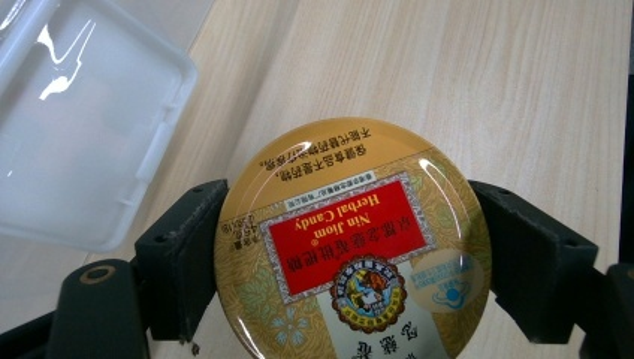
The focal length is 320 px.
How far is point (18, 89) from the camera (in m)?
0.082
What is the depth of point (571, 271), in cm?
6.4
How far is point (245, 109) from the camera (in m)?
0.170
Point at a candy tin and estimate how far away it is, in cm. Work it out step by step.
Location: (353, 252)
Endpoints: (217, 237), (488, 237)
Apparent size = 488 - 217 = 271 px
Physical size ≈ 6.6 cm
Depth = focal length * physical size / apparent size = 320 * 6.6 / 271 = 7.8 cm
